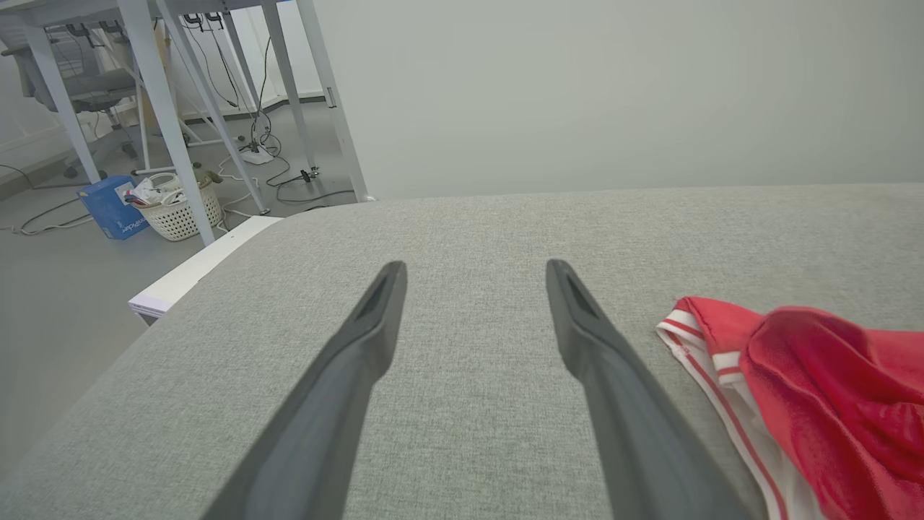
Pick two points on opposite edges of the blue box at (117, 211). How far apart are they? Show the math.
Actual span ≈ 22.7 cm
Opposite edges: (101, 180), (130, 236)
Span in pixels = √((130 − 101)² + (236 − 180)²) = 63 px
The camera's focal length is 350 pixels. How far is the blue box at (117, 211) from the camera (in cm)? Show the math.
Distance from the camera = focal length × actual span / span in pixels = 350 × 22.7 / 63 = 126.1 cm
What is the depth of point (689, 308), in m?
0.21
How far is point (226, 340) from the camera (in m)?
0.27
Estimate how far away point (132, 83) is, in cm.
191.9
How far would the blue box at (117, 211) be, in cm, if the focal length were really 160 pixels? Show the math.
Distance from the camera = focal length × actual span / span in pixels = 160 × 22.7 / 63 = 57.7 cm
